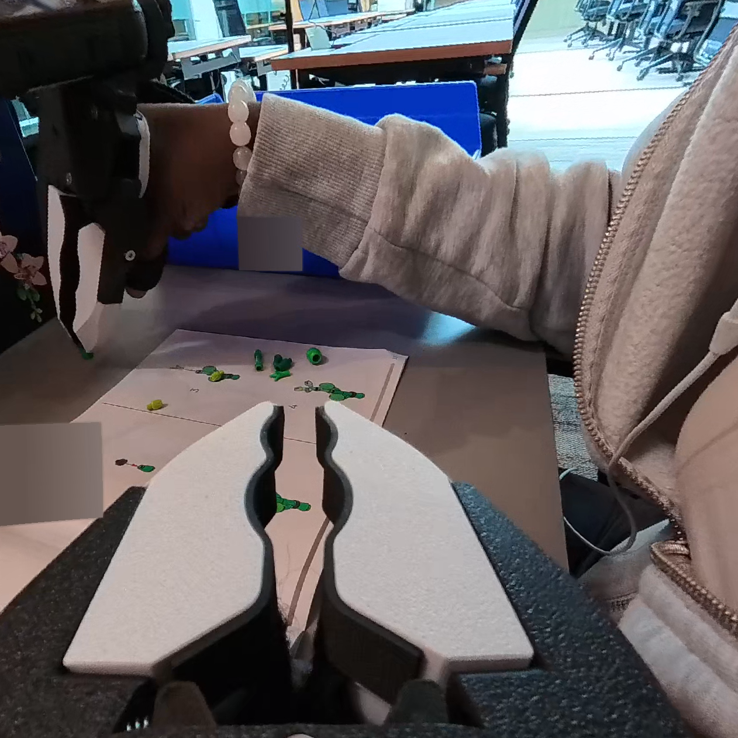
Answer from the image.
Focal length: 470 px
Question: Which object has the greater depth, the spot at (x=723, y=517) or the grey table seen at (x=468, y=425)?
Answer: Farther: the grey table seen at (x=468, y=425)

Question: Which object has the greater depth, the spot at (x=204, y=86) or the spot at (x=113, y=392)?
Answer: Farther: the spot at (x=204, y=86)

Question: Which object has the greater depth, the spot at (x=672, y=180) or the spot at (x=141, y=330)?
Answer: Farther: the spot at (x=141, y=330)

